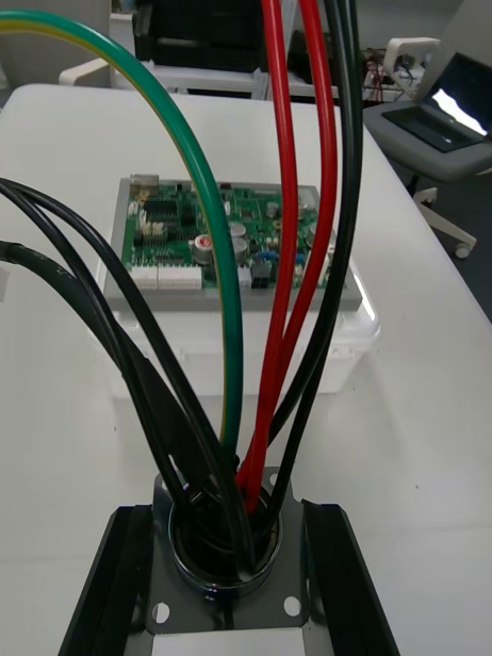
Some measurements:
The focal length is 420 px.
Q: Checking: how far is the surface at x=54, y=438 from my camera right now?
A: 36.7 centimetres
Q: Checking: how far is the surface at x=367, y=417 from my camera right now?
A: 42.2 centimetres
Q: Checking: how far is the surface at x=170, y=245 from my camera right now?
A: 33.9 centimetres
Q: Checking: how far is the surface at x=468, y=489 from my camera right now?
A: 38.5 centimetres
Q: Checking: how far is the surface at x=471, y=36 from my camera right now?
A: 153.3 centimetres
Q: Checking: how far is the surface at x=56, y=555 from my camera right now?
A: 30.9 centimetres
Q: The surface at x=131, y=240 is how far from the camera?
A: 33.7 centimetres
